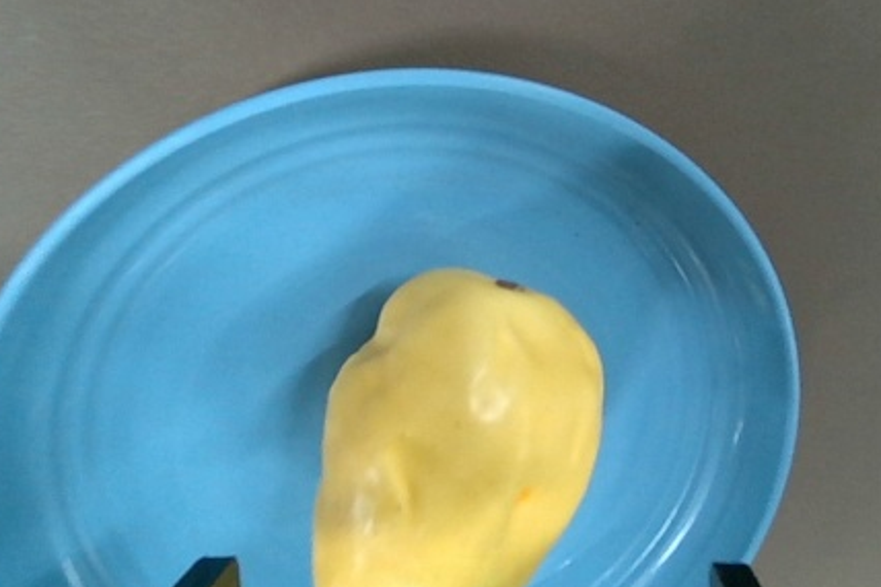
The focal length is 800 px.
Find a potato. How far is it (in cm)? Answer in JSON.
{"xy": [457, 458], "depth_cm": 15.6}
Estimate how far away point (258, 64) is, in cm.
17.5
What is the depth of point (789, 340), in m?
0.200
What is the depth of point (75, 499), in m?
0.188
